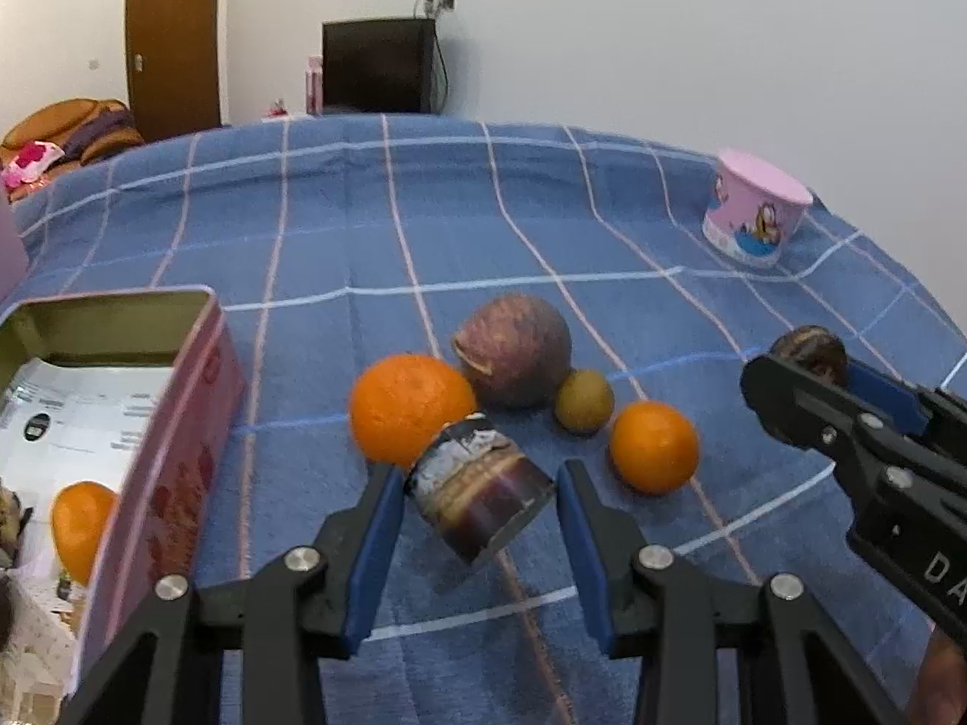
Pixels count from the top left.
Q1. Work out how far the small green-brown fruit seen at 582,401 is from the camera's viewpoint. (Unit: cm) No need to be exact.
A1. 18 centimeters

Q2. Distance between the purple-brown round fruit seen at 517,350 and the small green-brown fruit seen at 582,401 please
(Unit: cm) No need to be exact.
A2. 3 centimeters

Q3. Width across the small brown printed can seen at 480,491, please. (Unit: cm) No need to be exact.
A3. 3 centimeters

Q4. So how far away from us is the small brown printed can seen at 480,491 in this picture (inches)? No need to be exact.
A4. 4 inches

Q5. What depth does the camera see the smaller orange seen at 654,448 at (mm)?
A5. 154 millimeters

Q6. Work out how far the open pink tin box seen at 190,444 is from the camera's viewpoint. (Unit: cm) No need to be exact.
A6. 13 centimeters

